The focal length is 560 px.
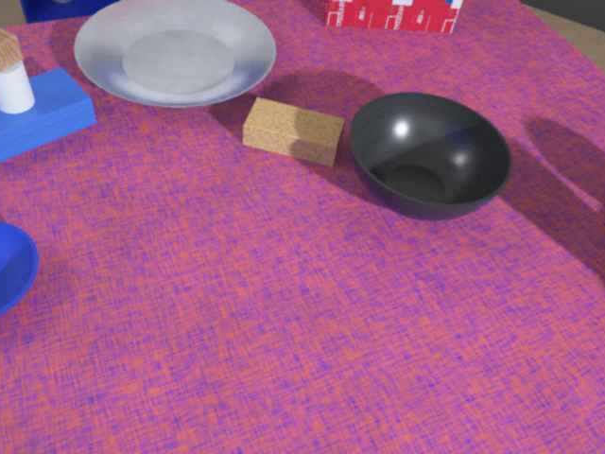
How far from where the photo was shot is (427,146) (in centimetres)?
53.5

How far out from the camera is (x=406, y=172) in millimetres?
523

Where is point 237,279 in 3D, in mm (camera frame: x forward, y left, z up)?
(435, 50, -40)

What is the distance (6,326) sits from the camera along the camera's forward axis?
39.0cm

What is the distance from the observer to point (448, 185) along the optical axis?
517 mm

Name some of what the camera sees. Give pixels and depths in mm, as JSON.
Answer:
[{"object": "box", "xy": [293, 131], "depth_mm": 510}]

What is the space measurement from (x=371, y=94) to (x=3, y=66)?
346mm

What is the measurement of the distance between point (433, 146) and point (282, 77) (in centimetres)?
18.1

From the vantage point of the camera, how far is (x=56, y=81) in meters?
0.513

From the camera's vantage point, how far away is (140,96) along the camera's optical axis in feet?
1.759

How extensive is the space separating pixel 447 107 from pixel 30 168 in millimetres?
373

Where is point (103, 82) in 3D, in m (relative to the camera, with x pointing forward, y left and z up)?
(0.533, 0.188, 0.136)

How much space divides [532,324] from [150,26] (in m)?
0.492

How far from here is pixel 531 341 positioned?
1.401ft

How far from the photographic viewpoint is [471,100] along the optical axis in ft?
2.002
